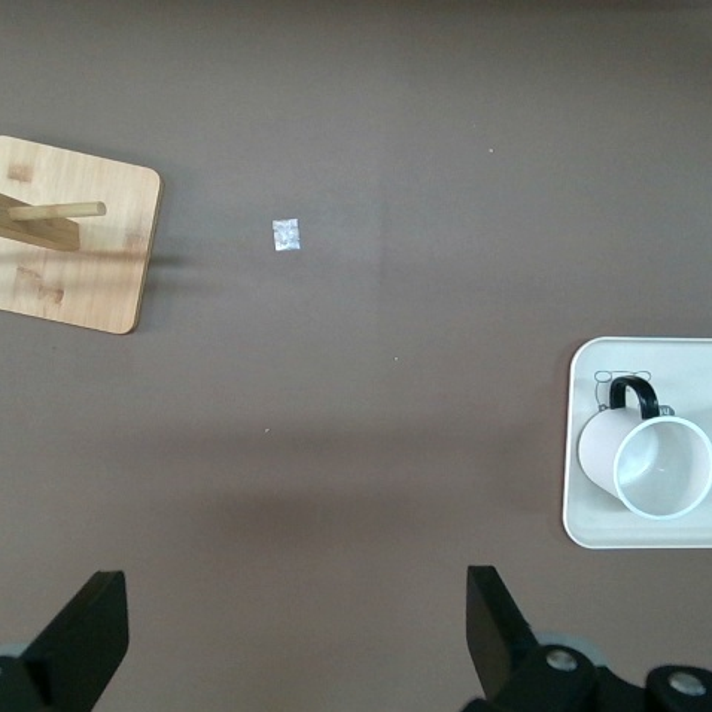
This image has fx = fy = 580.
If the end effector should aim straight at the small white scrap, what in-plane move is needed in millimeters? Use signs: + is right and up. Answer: [-39, 154]
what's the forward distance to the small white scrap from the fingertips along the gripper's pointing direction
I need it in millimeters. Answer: 415
